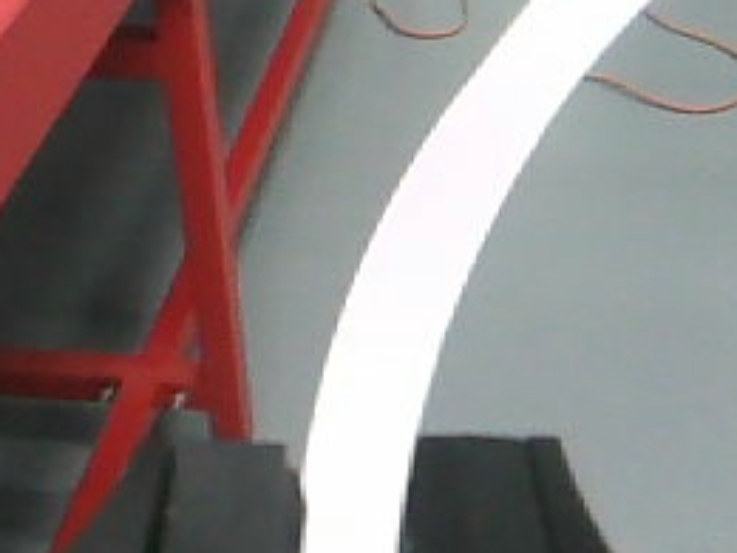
(1) please estimate depth for the spot at pixel (358, 72)
(Unit: metres)
Solution: 2.33 metres
(2) I need the actual distance from the spot at pixel (316, 262) to the spot at pixel (188, 77), not the on-screen one. (Unit: metres)
Solution: 0.67 metres
(3) What's the depth to the spot at pixel (732, 77)? (Unit: metres)
Solution: 2.26 metres
(4) Which is more close to camera, the spot at pixel (182, 520) or the spot at pixel (316, 262)?
Solution: the spot at pixel (182, 520)
